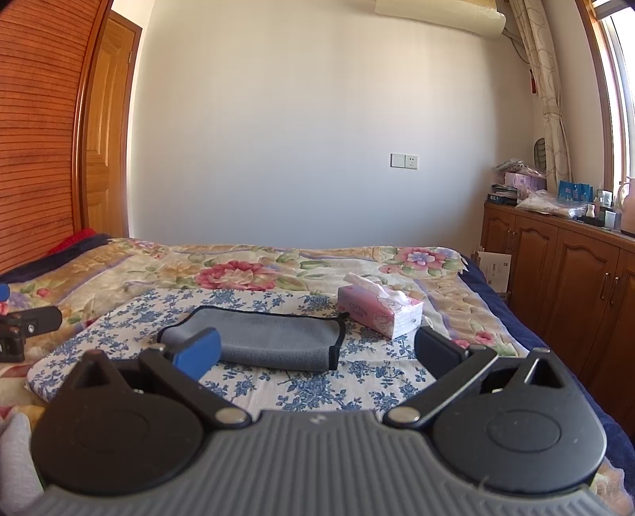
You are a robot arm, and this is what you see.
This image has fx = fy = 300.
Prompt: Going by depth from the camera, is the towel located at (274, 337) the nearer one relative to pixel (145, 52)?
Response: Yes.

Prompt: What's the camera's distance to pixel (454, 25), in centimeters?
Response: About 130 cm.

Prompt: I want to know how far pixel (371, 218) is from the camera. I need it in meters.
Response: About 1.74 m.

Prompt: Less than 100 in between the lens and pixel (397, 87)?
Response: Yes.

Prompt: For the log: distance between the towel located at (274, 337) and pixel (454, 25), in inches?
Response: About 82 in.

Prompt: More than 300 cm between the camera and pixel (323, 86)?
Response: No.

